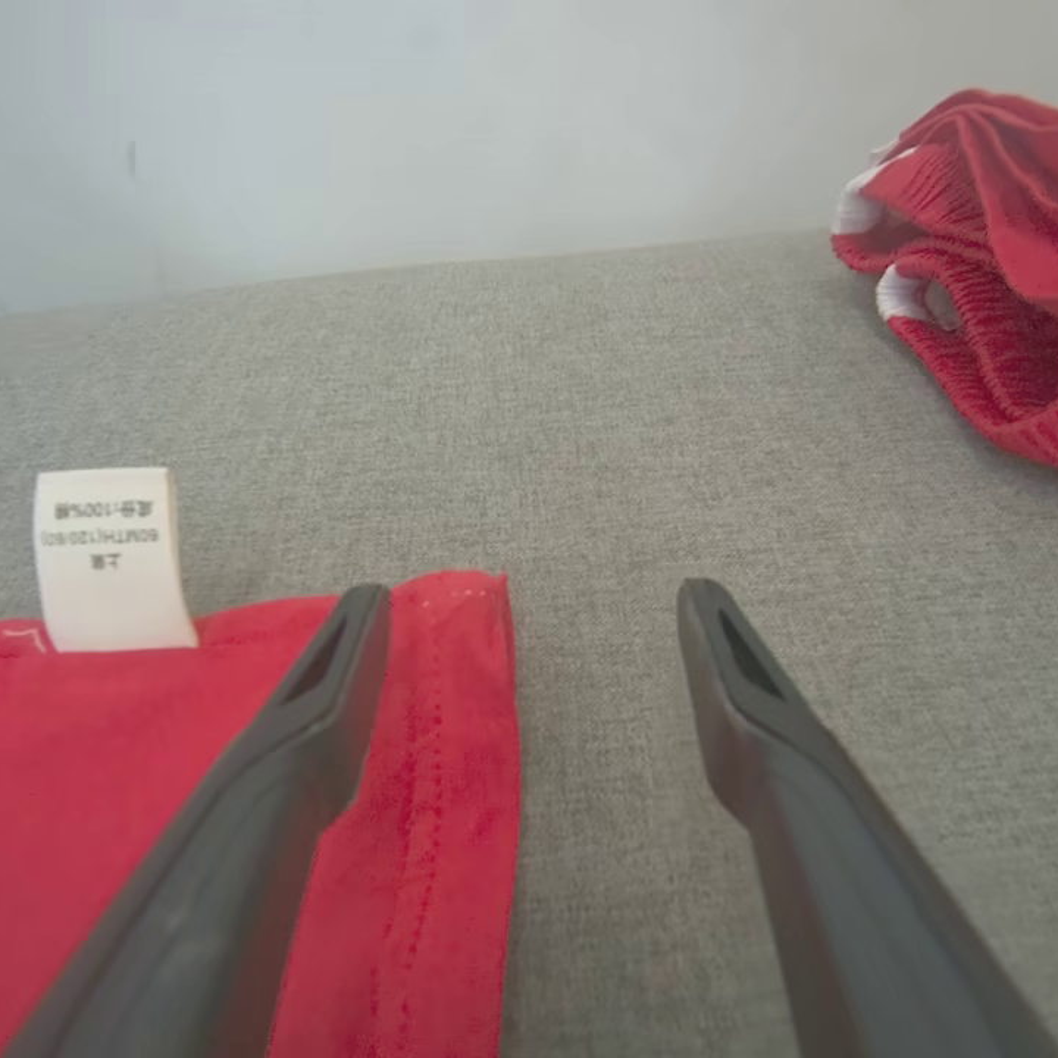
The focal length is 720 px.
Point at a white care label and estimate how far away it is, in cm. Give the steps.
Pixel: (105, 509)
Edge pixels: (104, 469), (120, 650)
Size in pixels = √((120 − 104)² + (650 − 469)²) = 182 px
Physical size ≈ 3.3 cm
Depth = focal length × physical size / size in pixels = 720 × 3.3 / 182 = 13.1 cm
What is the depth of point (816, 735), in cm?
8.1
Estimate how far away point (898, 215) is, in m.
0.20
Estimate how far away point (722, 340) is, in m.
0.21
